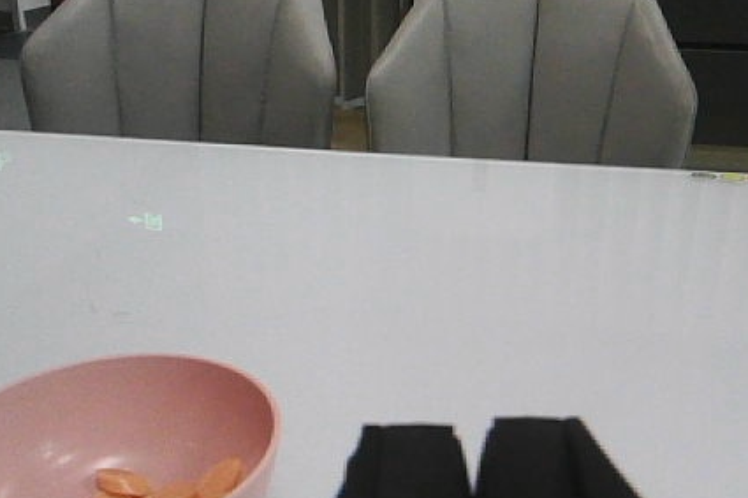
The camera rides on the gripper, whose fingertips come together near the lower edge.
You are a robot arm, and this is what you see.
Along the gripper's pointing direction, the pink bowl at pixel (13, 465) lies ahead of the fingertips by 200 mm.
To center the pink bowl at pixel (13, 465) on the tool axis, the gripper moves 181 mm left and 133 mm down.
